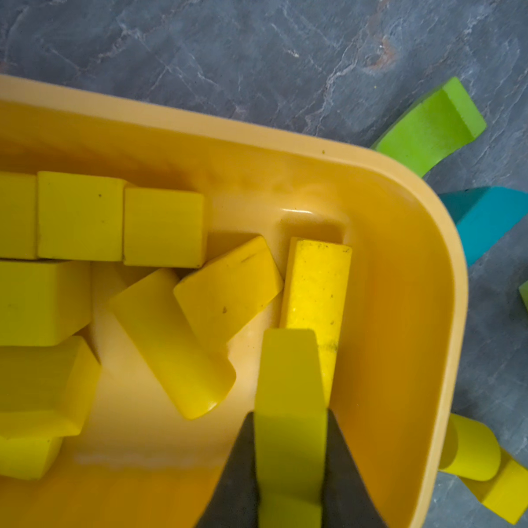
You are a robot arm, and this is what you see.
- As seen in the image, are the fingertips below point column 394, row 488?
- no
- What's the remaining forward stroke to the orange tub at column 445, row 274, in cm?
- 2.8 centimetres
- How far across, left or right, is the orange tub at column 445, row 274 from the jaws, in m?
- right: 0.057 metres
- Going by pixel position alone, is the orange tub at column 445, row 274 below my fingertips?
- no
